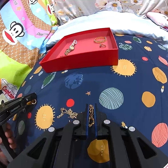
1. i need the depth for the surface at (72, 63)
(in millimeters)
~217 mm.
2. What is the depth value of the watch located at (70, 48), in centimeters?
~31.2 cm.
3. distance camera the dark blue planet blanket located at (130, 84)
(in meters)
~0.155 m.
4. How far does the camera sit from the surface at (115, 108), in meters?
~0.136 m.
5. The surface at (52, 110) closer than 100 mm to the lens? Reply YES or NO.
NO.
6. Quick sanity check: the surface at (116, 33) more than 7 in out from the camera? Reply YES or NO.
YES.
